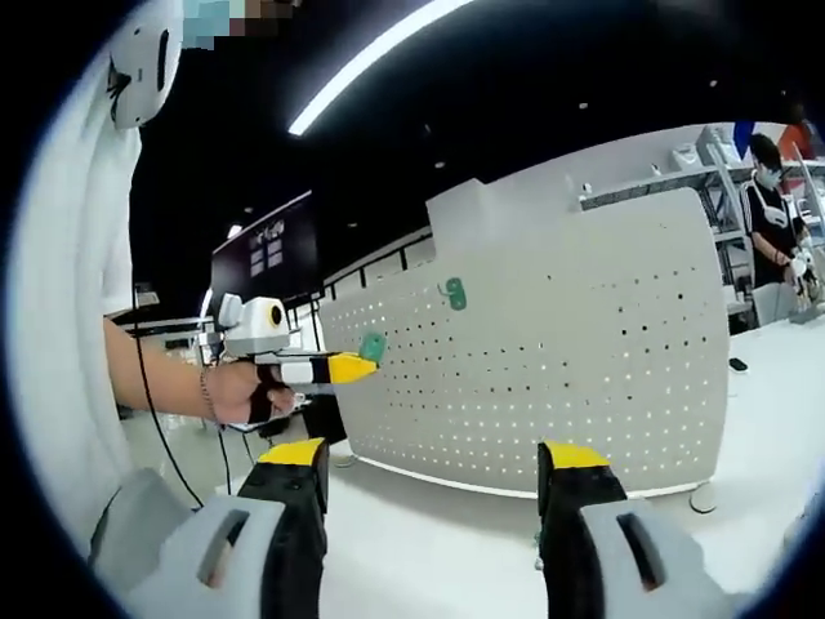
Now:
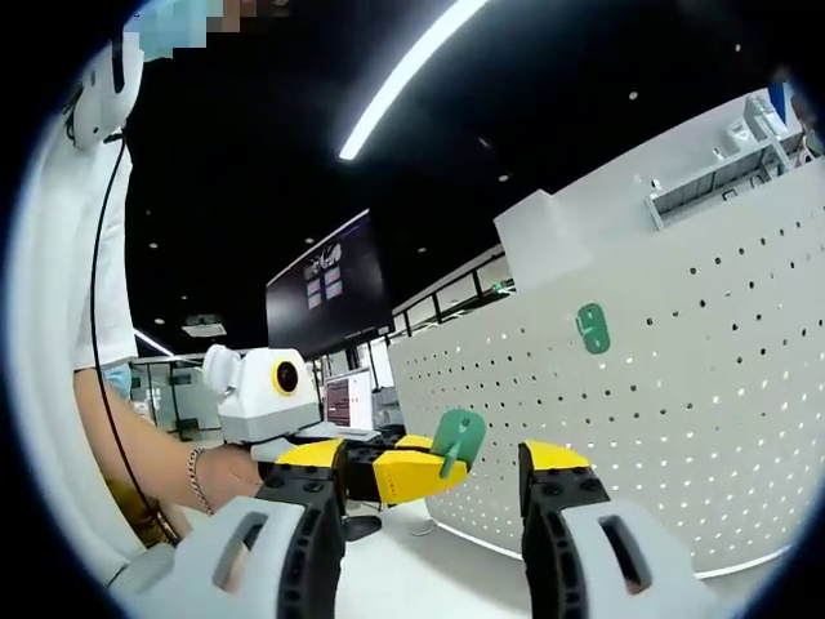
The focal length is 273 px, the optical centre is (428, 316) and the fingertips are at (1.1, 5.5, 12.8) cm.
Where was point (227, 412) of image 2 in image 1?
[236, 336]
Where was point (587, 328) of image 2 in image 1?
[450, 291]
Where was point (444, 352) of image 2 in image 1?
[368, 307]
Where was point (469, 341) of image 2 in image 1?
[383, 300]
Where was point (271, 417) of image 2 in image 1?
[266, 339]
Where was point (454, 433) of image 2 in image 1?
[370, 346]
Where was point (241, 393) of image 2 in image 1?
[250, 323]
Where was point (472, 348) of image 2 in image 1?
[389, 304]
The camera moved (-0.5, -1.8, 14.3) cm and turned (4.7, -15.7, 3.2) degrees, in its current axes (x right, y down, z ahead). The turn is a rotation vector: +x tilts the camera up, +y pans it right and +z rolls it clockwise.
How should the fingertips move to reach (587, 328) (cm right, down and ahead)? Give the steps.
In image 1: (450, 291)
Lens distortion: too large to triangulate
Depth by eye ~ 21.5 cm
Right of the camera ~ 14.2 cm
Down from the camera ~ 1.1 cm
Offset = (right, down, depth) - fingertips = (14.2, 1.1, 21.5) - (1.1, 5.5, 12.8) = (13.1, -4.4, 8.7) cm
Is that point where the fingertips would close? no
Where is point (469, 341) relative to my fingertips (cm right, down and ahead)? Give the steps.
In image 1: (383, 300)
Lens distortion: small
With the camera's turn undone = (383, 300) rotated by (-4.7, 15.7, -3.2) degrees = (458, 323)
Parallax in y = 323 - 341 = -18 px
Pixels from centre = 323 - 316 = 7 px
Depth = (focal length * move down - pixels from centre * move ahead) / parallax = (273 * (-1.8) - 7 * 14.3) / (-18) = (-491.4 - 100.1) / (-18) = -591.5 / (-18) = 32.9 cm
Right of the camera ~ 5.1 cm
Down from the camera ~ 3.0 cm
Offset = (right, down, depth) - fingertips = (5.1, 3.0, 32.9) - (1.1, 5.5, 12.8) = (4.0, -2.5, 20.1) cm
Is that point where the fingertips would close? no
